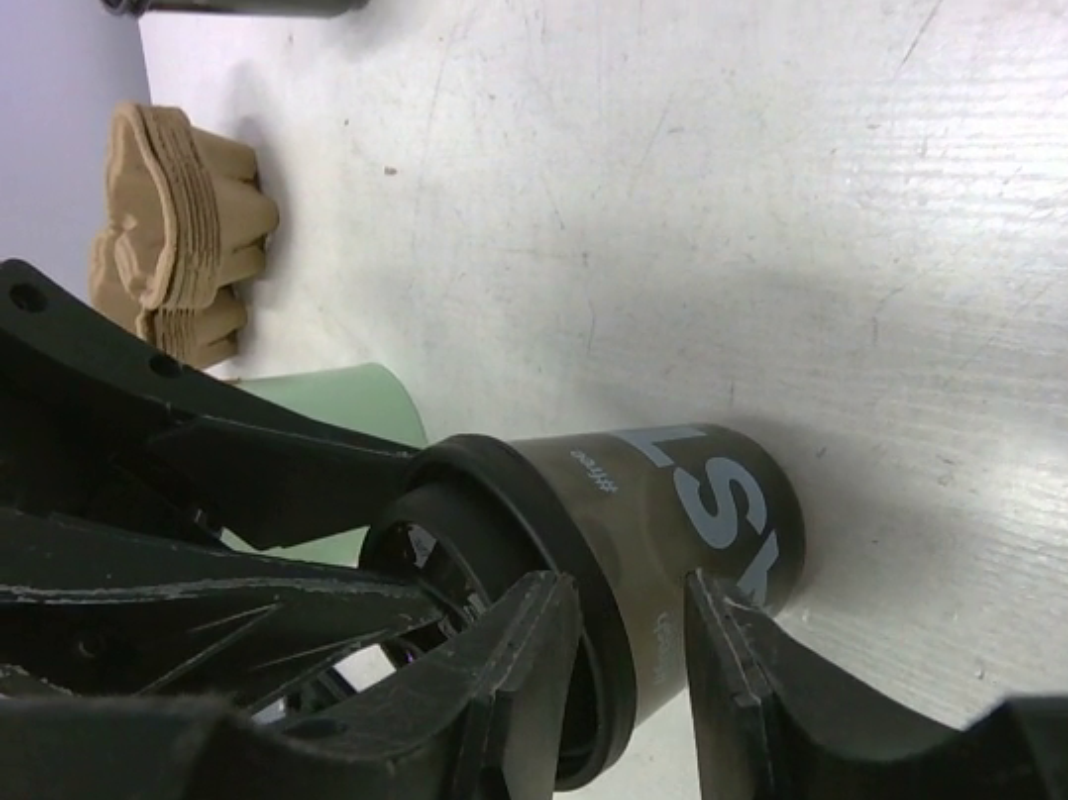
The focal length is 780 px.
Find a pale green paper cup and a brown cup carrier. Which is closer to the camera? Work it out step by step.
Pale green paper cup: at (363, 399), depth ~ 38.8 cm
Brown cup carrier: at (187, 230), depth ~ 43.1 cm
Compare the depths: 38.8 < 43.1
Closer: pale green paper cup
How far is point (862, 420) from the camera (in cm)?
21.1
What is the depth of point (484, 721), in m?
0.085
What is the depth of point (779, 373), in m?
0.229
